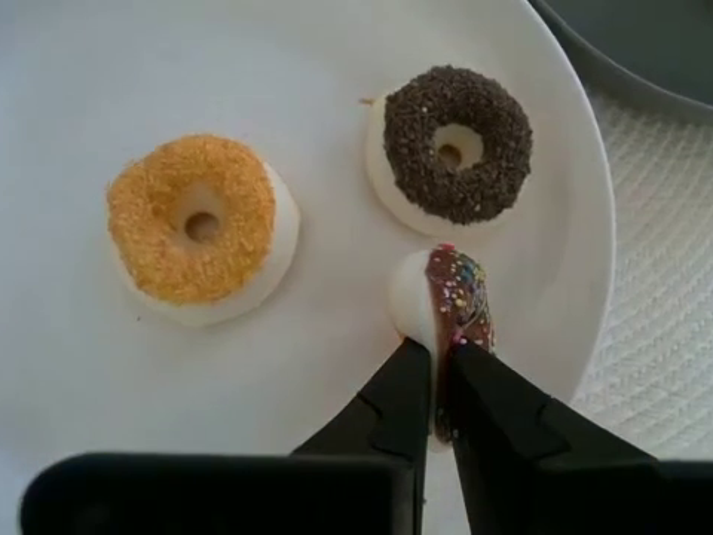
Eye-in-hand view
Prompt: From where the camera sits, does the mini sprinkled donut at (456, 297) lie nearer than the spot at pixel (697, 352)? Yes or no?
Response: Yes

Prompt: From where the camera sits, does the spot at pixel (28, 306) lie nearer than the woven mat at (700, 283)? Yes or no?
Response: Yes

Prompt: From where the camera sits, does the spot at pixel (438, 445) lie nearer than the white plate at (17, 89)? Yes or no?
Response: Yes

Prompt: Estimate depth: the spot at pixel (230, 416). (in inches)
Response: Around 5 in

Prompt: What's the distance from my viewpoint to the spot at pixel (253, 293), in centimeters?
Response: Around 13 cm

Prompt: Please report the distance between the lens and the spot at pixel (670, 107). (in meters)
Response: Around 0.15 m

